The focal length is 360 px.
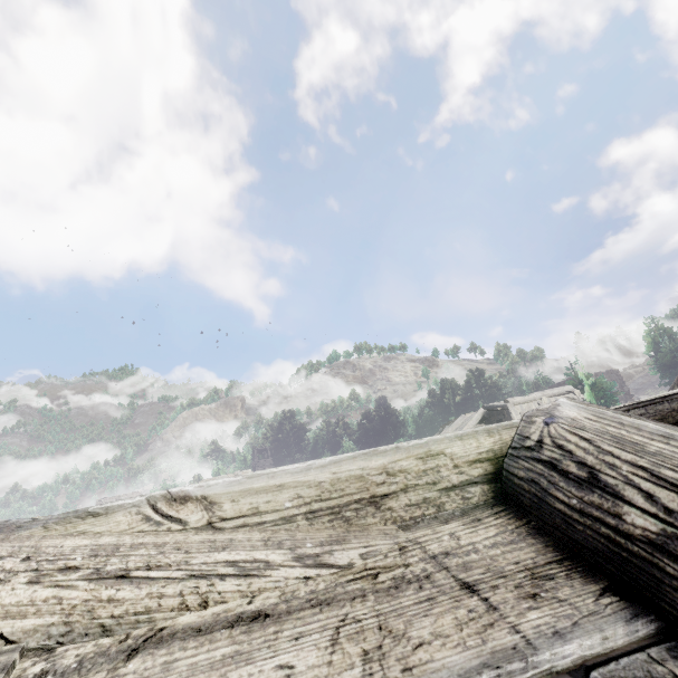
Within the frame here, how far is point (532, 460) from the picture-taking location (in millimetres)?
1218

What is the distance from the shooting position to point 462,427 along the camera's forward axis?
23.0 m

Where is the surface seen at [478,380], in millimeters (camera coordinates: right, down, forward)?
(29258, 9111, 75510)

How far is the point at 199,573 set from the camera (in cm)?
102

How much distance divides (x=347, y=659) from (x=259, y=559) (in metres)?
0.37

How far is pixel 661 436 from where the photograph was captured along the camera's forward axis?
1010 mm

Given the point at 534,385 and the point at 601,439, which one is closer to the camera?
the point at 601,439

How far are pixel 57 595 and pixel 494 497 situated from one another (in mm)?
1404

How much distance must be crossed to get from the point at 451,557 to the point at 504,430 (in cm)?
58

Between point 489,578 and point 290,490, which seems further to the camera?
point 290,490

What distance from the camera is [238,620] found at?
94cm

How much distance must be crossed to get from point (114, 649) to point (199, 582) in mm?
231

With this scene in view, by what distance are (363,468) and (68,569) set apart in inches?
36.8

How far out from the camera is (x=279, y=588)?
103 centimetres

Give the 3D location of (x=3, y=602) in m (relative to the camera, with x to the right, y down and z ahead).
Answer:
(-0.91, 0.72, 0.94)

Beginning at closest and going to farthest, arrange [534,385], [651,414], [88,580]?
[88,580] < [651,414] < [534,385]

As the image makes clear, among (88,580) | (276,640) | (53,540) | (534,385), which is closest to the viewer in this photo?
(276,640)

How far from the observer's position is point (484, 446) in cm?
141

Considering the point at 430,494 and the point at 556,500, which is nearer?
the point at 556,500

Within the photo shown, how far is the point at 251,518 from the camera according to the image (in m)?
1.20

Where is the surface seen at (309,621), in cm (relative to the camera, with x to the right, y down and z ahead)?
(-8, 74, 92)

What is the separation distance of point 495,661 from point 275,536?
2.17ft

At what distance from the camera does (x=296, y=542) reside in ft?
3.70
